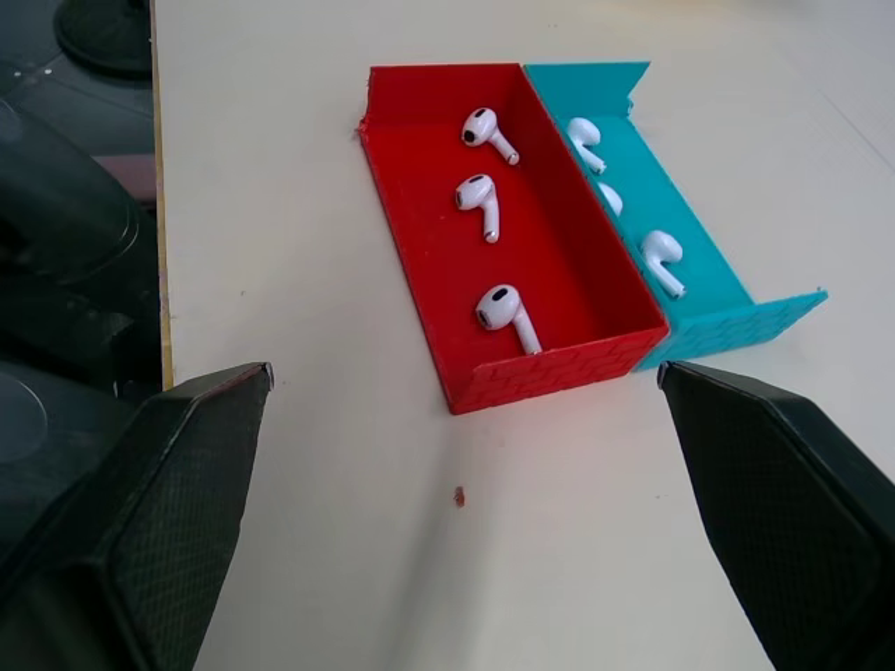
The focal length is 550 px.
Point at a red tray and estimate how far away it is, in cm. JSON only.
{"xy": [597, 320], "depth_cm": 23.9}
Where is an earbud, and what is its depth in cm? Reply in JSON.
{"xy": [501, 306], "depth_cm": 22.0}
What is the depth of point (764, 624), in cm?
7.3
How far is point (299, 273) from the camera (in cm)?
23.3
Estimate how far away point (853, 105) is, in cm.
36.8
